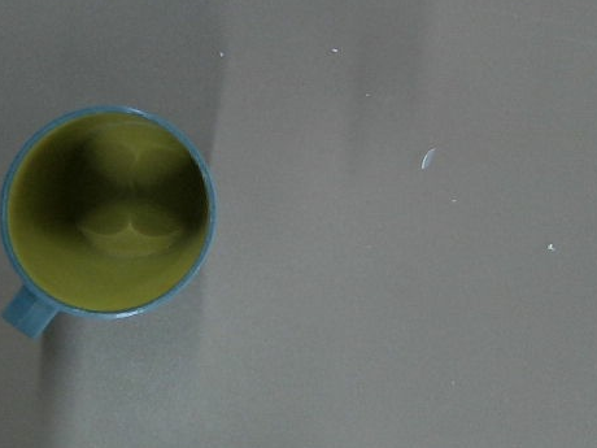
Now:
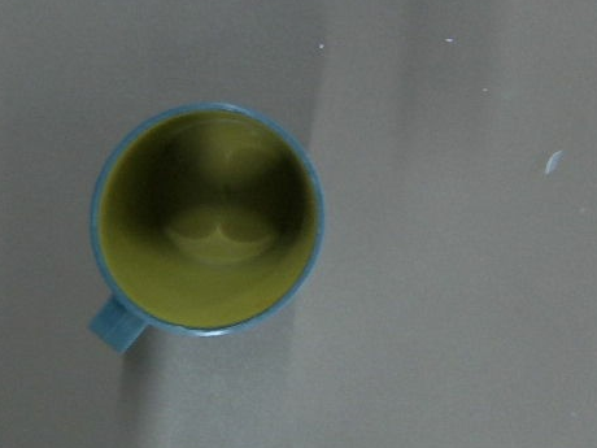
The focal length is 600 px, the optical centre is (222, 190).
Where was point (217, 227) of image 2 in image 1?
[128, 223]
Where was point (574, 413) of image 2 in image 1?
[451, 381]
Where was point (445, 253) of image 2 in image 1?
[337, 242]
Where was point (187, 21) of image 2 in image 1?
[96, 28]
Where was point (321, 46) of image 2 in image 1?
[221, 54]
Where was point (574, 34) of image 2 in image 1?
[444, 44]
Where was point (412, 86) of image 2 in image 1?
[304, 90]
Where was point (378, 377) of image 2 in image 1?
[279, 356]
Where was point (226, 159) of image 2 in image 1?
[135, 158]
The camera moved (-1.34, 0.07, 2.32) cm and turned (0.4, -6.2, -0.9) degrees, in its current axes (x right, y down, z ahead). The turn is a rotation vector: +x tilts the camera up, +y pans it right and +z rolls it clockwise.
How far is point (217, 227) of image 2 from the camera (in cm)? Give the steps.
In image 1: (128, 223)
Lens distortion: small
Without the rotation = (128, 223) rotated by (-0.4, 6.2, 0.9) degrees = (193, 226)
Disparity in x = 193 − 217 = -24 px
Pixels from centre = 193 − 222 = -29 px
Depth = (focal length × move right − pixels from centre × move ahead) ÷ disparity = (600 × (-1.34) − (-29) × 2.32) ÷ (-24) = (-804 − (-67.28)) ÷ (-24) = -736.72 ÷ (-24) = 30.7 cm
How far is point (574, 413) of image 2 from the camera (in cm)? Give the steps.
In image 1: (451, 381)
Lens distortion: small
Without the rotation = (451, 381) rotated by (-0.4, 6.2, 0.9) degrees = (526, 399)
Disparity in x = 526 − 574 = -48 px
Pixels from centre = 526 − 222 = 304 px
Depth = (focal length × move right − pixels from centre × move ahead) ÷ disparity = (600 × (-1.34) − 304 × 2.32) ÷ (-48) = (-804 − 705.28) ÷ (-48) = -1509.28 ÷ (-48) = 31.4 cm
